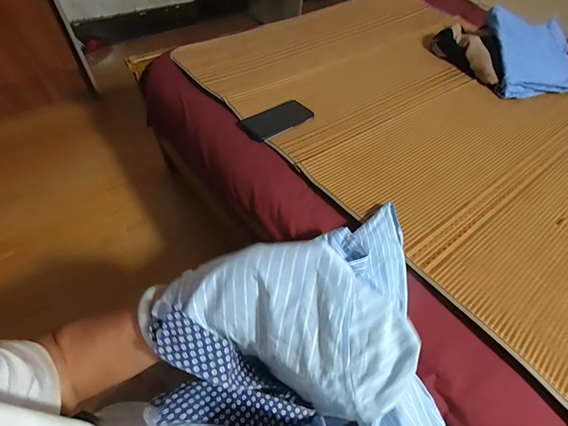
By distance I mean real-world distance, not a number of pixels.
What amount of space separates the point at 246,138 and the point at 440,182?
400 millimetres

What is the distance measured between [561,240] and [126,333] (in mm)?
689

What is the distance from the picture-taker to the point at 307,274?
0.847ft

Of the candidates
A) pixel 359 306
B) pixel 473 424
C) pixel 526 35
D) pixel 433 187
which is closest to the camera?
pixel 359 306

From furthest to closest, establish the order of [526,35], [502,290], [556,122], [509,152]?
[526,35] > [556,122] > [509,152] > [502,290]

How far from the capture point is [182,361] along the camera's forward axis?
27.1 centimetres

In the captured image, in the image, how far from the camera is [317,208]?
55.4cm

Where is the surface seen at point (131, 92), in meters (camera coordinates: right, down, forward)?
(-0.679, -0.538, 1.347)

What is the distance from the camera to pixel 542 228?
0.54 m

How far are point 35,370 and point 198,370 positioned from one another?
0.14 m

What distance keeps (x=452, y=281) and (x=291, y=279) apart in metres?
0.32

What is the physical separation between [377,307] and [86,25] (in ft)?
7.02

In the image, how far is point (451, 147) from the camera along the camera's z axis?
65.7cm

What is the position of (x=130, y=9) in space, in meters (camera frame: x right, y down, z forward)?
(-0.824, -1.094, 1.629)

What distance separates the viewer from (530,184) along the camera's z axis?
1.981 feet

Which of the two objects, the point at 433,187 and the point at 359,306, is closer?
the point at 359,306

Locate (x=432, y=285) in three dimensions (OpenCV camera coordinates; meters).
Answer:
(0.221, 0.108, 0.450)

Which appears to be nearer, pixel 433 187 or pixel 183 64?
pixel 433 187

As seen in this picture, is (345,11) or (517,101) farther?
(345,11)

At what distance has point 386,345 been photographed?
233 mm

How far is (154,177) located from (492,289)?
119.1 cm

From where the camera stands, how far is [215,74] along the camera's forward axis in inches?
30.73

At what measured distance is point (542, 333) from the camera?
0.42 meters
